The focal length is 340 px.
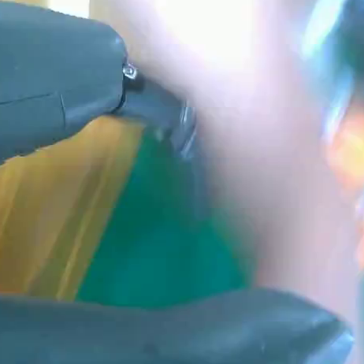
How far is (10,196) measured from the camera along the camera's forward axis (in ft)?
0.772

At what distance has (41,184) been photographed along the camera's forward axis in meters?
0.252

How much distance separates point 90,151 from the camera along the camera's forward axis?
0.289 meters

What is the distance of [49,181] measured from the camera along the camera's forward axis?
0.257 m

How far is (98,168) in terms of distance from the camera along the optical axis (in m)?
0.288
